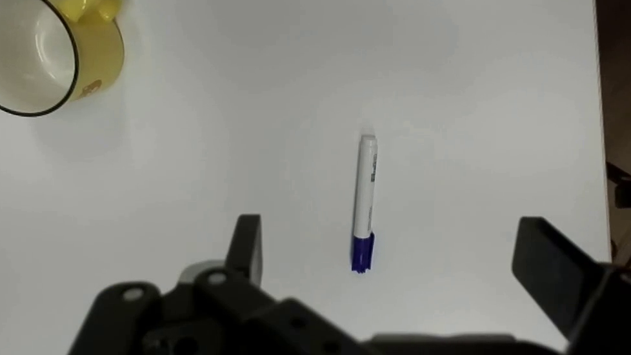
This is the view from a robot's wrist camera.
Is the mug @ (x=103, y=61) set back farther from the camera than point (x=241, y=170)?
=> No.
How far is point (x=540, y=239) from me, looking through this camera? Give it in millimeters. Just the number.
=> 147
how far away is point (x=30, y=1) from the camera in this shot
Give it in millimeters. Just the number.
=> 376
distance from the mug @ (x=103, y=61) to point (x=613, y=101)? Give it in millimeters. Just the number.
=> 1137
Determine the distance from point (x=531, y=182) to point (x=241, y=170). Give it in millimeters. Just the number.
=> 263
